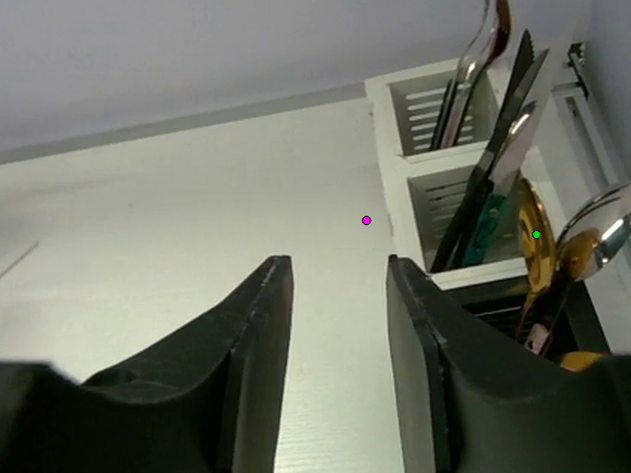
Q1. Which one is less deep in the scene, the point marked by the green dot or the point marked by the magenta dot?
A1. The point marked by the green dot.

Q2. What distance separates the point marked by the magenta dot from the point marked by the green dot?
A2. 23.8 cm.

